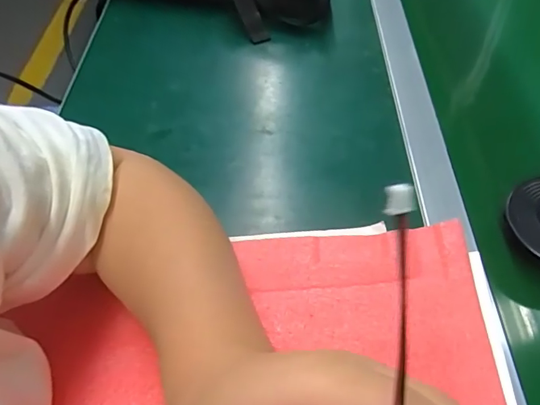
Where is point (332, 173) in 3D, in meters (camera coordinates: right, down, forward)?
(0.061, -0.027, 0.423)

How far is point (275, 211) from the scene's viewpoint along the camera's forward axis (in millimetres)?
396

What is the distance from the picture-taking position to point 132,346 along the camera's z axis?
0.312m

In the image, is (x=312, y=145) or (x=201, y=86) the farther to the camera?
(x=201, y=86)

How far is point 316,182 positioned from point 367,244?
0.093 metres

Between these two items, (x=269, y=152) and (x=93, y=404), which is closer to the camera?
(x=93, y=404)

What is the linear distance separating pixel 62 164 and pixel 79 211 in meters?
0.026

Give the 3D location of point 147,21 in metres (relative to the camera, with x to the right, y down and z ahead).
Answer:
(-0.150, -0.230, 0.646)

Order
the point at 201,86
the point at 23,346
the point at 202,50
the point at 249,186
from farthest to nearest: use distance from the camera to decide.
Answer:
the point at 202,50
the point at 201,86
the point at 249,186
the point at 23,346

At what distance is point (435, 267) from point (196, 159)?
0.246m

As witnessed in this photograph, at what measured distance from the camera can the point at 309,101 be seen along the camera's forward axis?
49.3cm

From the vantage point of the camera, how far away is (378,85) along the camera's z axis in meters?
0.517

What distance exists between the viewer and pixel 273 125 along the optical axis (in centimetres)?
47.0

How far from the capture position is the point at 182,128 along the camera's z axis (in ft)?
1.556

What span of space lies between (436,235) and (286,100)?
0.779 ft

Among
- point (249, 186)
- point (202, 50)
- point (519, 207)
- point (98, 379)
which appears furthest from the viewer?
point (202, 50)

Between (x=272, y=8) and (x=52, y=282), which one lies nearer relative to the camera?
(x=52, y=282)

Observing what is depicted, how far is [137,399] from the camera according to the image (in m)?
0.285

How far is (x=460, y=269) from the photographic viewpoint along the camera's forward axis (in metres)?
0.309

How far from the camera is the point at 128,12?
66.2 cm

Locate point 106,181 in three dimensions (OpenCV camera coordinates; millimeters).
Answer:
(-91, -11, 281)

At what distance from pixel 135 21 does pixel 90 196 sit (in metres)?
0.448

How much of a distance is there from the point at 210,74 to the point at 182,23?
0.129m
